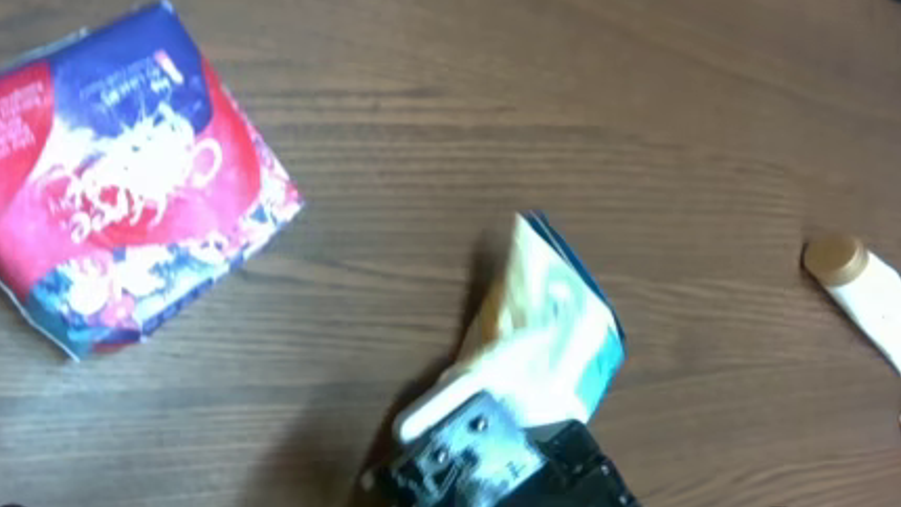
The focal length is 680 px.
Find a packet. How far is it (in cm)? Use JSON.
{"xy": [95, 166], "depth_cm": 28.2}
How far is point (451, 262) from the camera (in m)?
0.447
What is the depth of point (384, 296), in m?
0.419
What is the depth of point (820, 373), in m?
0.655
